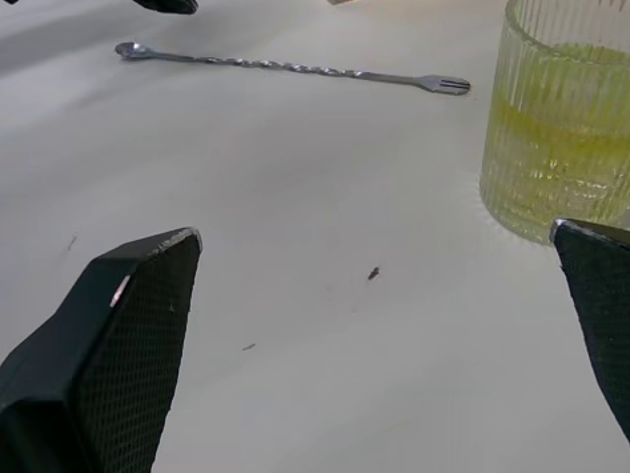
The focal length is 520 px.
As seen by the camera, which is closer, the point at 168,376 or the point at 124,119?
the point at 168,376

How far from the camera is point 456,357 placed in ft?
0.68

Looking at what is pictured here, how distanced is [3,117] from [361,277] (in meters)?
0.27

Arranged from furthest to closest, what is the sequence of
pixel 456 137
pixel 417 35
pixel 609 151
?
pixel 417 35, pixel 456 137, pixel 609 151

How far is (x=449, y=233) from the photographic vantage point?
0.25m

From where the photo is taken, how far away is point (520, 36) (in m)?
0.18

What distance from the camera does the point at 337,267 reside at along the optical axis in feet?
0.79

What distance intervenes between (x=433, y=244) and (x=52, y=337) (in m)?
0.20

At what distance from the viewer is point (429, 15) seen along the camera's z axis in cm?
37.7

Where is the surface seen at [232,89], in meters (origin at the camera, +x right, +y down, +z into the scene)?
(-0.054, -0.095, 0.338)

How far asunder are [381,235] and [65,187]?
179 mm

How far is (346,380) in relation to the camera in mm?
206

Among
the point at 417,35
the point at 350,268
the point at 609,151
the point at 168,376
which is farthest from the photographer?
the point at 417,35

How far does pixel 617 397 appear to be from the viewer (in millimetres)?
83

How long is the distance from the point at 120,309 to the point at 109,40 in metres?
0.39

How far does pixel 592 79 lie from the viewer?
168 millimetres

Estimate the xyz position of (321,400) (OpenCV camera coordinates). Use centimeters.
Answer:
(0.2, 6.2, 20.2)

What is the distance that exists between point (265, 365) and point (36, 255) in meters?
0.14

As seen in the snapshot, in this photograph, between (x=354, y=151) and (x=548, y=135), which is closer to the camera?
(x=548, y=135)

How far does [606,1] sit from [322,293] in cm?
16.7

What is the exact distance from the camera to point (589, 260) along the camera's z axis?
3.52 inches

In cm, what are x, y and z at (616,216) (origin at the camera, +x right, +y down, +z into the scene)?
(13.2, -0.9, 22.7)

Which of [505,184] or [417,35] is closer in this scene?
[505,184]
